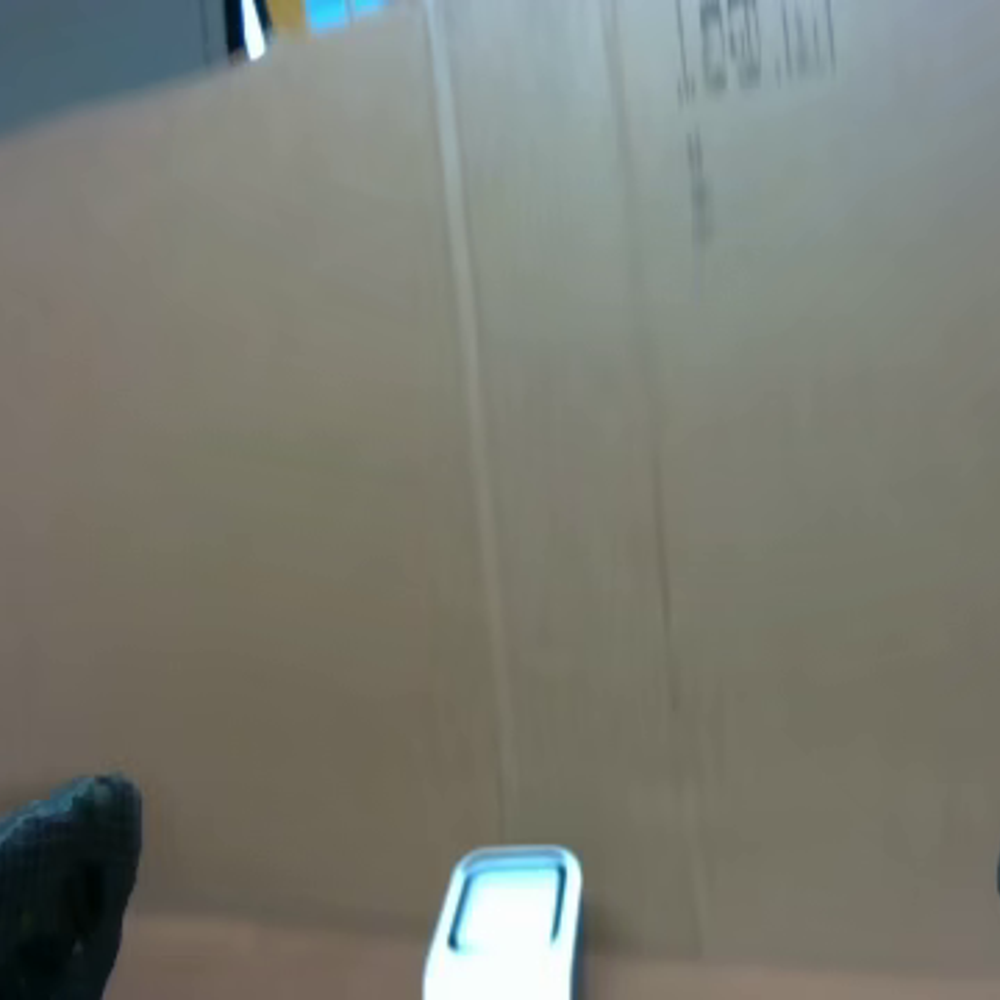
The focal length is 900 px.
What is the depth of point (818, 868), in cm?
61.2
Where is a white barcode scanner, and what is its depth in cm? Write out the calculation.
Position in the image: (506, 956)
Endpoints: (440, 923), (579, 923)
Apparent size = 579 − 440 = 139 px
Actual size ≈ 9.0 cm
Depth = focal length × actual size ÷ apparent size = 900 × 9.0 ÷ 139 = 58.3 cm
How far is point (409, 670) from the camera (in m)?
0.726
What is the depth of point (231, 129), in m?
0.786
